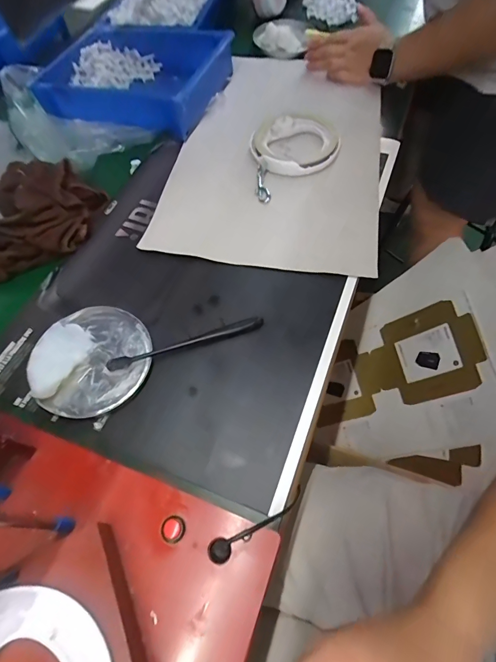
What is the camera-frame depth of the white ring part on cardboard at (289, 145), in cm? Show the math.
Edges: (249, 145), (340, 145)
Actual size across the line of sight: about 13.9 cm
Apparent size = 340 - 249 = 91 px
Focal length: about 370 px
Depth = focal length * actual size / apparent size = 370 * 13.9 / 91 = 56.5 cm
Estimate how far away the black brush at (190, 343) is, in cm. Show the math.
Edges: (105, 366), (263, 321)
Actual size across the line of sight: about 18.3 cm
Apparent size = sqrt((263 - 105)^2 + (366 - 321)^2) = 164 px
Depth = focal length * actual size / apparent size = 370 * 18.3 / 164 = 41.3 cm
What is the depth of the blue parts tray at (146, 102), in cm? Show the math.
Edges: (39, 75), (225, 86)
Actual size across the line of sight: about 31.5 cm
Apparent size = sqrt((225 - 39)^2 + (86 - 75)^2) = 186 px
Depth = focal length * actual size / apparent size = 370 * 31.5 / 186 = 62.7 cm
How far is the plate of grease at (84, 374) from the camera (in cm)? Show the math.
Edges: (28, 363), (152, 363)
Actual size across the line of sight: about 13.7 cm
Apparent size = 152 - 28 = 124 px
Depth = focal length * actual size / apparent size = 370 * 13.7 / 124 = 40.9 cm
